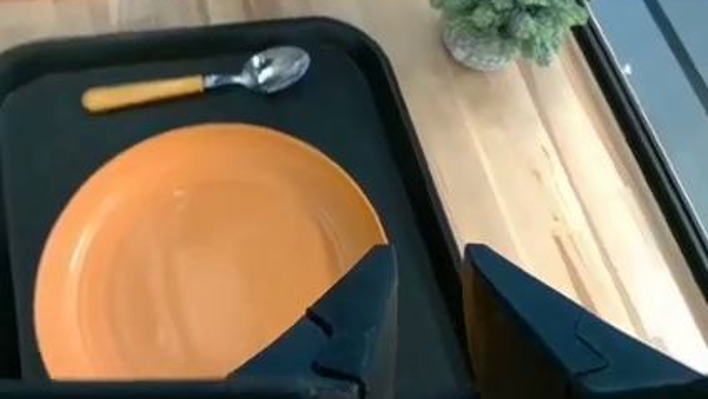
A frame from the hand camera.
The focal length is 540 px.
Give the depth of the spot at (475, 141) relative to the camera. Answer in centimetres. Return JSON.
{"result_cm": 53.8}
Given the spot at (431, 351) and the spot at (222, 17), return the one farther from the camera. Return JSON.
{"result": "spot at (222, 17)"}
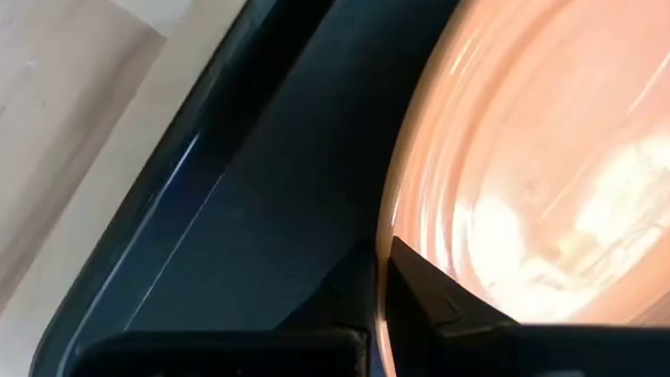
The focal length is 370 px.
Give the depth of the spot at (62, 40) relative to the camera. Answer in centimetres. Return JSON.
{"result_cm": 12.9}
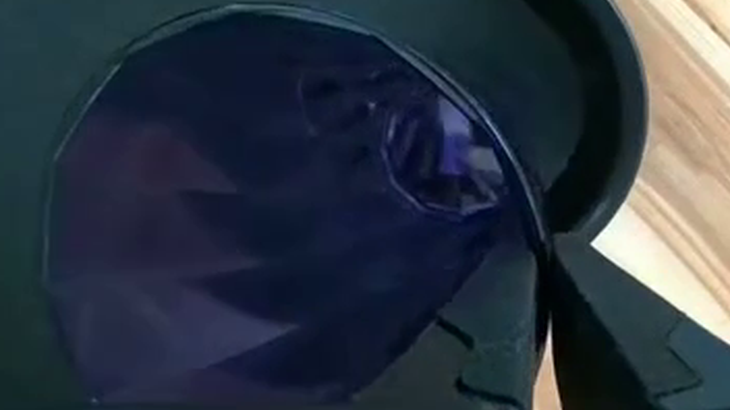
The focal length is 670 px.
Give the depth of the spot at (502, 71) relative to the camera. Answer in centimetres. Return JSON.
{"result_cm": 25.6}
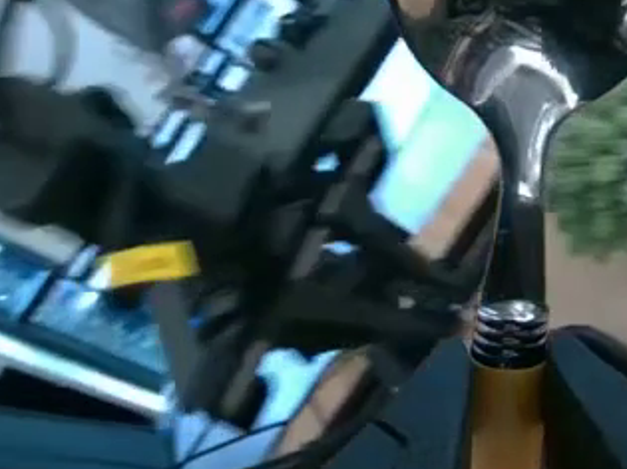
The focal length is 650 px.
Give the depth of the spot at (462, 213) relative to the camera. Answer in centimetres. Return JSON.
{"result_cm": 78.7}
